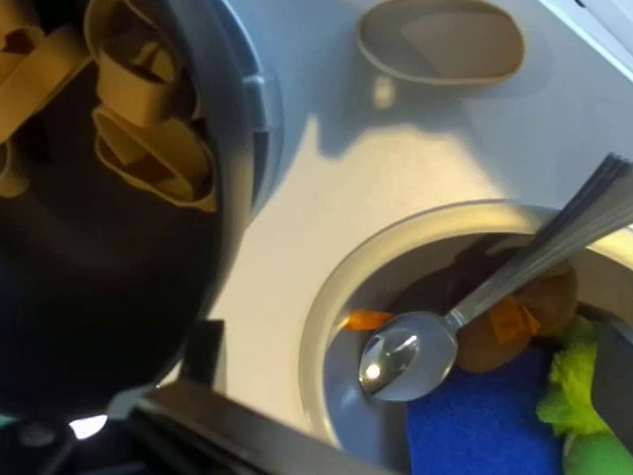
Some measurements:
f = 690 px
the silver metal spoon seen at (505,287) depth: 0.242 metres
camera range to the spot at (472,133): 0.230 metres
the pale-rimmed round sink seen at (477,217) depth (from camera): 0.240 metres
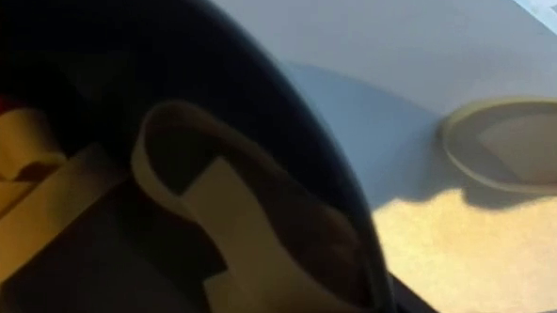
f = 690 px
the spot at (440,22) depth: 0.201 metres
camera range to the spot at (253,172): 0.153 metres
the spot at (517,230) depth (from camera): 0.211 metres
